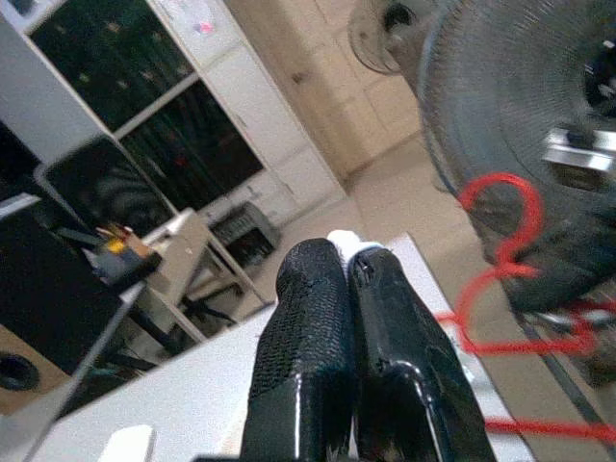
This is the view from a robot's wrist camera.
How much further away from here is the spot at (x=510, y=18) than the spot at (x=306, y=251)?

About 10.2 in

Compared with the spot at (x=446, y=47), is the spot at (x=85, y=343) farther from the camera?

Yes

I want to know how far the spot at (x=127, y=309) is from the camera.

About 40.5 in

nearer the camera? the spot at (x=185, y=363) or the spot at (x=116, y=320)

The spot at (x=185, y=363)

